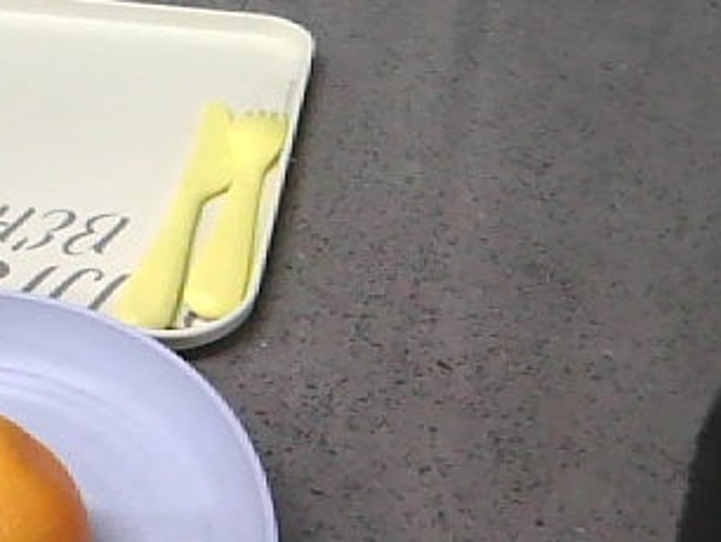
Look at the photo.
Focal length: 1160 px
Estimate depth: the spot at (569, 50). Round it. That's 25in.
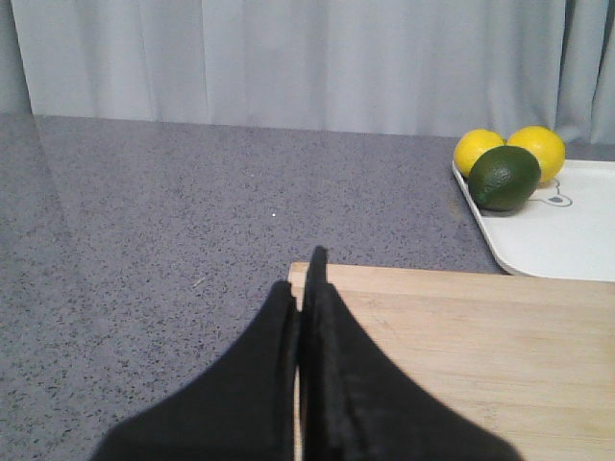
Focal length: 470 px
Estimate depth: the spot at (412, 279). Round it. That's 15in.
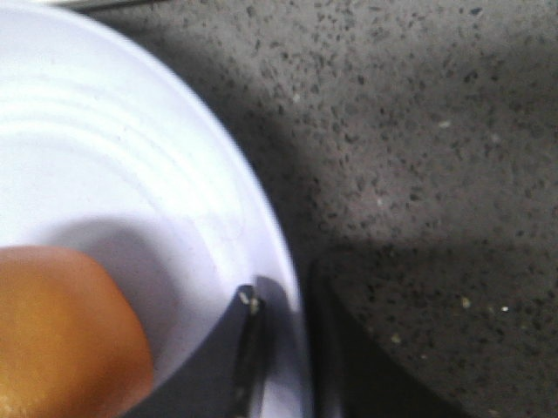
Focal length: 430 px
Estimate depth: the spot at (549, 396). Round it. That's 5in.
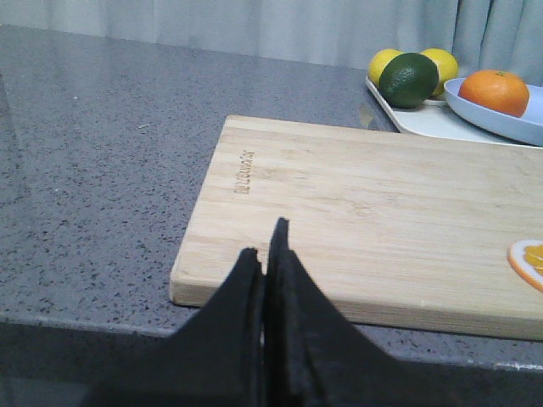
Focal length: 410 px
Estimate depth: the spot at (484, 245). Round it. That's 10in.
